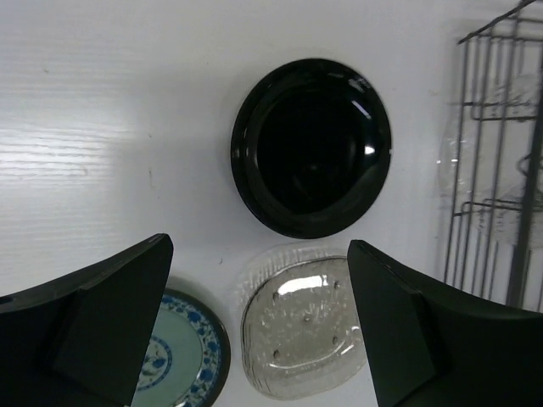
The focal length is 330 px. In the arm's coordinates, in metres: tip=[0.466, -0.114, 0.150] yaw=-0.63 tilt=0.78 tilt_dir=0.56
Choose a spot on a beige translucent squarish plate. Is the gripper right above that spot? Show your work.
Beige translucent squarish plate: pixel (302, 342)
Spot straight below the gripper: (207, 200)
Error right in the picture: about 0.093 m
Error up in the picture: about -0.149 m
Picture right, in the arm's axes = (cos(yaw), sin(yaw)) = (cos(-0.63), sin(-0.63)) = (0.808, -0.589)
Picture up, in the arm's axes = (-sin(yaw), cos(yaw)) = (0.589, 0.808)
Move = error right * picture right + error up * picture up = 0.093 * (0.808, -0.589) + (-0.149) * (0.589, 0.808) = (-0.013, -0.175) m
Goal = tip + move = (0.466, -0.114) + (-0.013, -0.175) = (0.453, -0.289) m
Length of the move = sqrt((-0.013)^2 + (-0.175)^2) = 0.175 m
Lined up (within 0.02 m)? 0.175 >= 0.02, so no
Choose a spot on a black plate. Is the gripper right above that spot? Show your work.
Black plate: pixel (311, 140)
Spot straight below the gripper: (207, 200)
Error right in the picture: about 0.090 m
Error up in the picture: about 0.050 m
Picture right, in the arm's axes = (cos(yaw), sin(yaw)) = (cos(-0.63), sin(-0.63)) = (0.808, -0.589)
Picture up, in the arm's axes = (-sin(yaw), cos(yaw)) = (0.589, 0.808)
Move = error right * picture right + error up * picture up = 0.090 * (0.808, -0.589) + 0.050 * (0.589, 0.808) = (0.102, -0.013) m
Goal = tip + move = (0.466, -0.114) + (0.102, -0.013) = (0.568, -0.127) m
Length of the move = sqrt(0.102^2 + (-0.013)^2) = 0.103 m
Lined up (within 0.02 m)? 0.103 >= 0.02, so no
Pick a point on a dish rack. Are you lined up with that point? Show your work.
Dish rack: pixel (495, 142)
Spot straight below the gripper: (207, 200)
Error right in the picture: about 0.317 m
Error up in the picture: about 0.053 m
Picture right, in the arm's axes = (cos(yaw), sin(yaw)) = (cos(-0.63), sin(-0.63)) = (0.808, -0.589)
Picture up, in the arm's axes = (-sin(yaw), cos(yaw)) = (0.589, 0.808)
Move = error right * picture right + error up * picture up = 0.317 * (0.808, -0.589) + 0.053 * (0.589, 0.808) = (0.287, -0.144) m
Goal = tip + move = (0.466, -0.114) + (0.287, -0.144) = (0.753, -0.258) m
Length of the move = sqrt(0.287^2 + (-0.144)^2) = 0.321 m
Lined up (within 0.02 m)? 0.321 >= 0.02, so no
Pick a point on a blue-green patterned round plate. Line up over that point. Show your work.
Blue-green patterned round plate: pixel (183, 373)
Spot straight below the gripper: (207, 200)
Error right in the picture: about -0.024 m
Error up in the picture: about -0.155 m
Picture right, in the arm's axes = (cos(yaw), sin(yaw)) = (cos(-0.63), sin(-0.63)) = (0.808, -0.589)
Picture up, in the arm's axes = (-sin(yaw), cos(yaw)) = (0.589, 0.808)
Move = error right * picture right + error up * picture up = -0.024 * (0.808, -0.589) + (-0.155) * (0.589, 0.808) = (-0.111, -0.111) m
Goal = tip + move = (0.466, -0.114) + (-0.111, -0.111) = (0.355, -0.225) m
Length of the move = sqrt((-0.111)^2 + (-0.111)^2) = 0.157 m
Lined up before the move (within 0.02 m)? 0.157 >= 0.02, so no
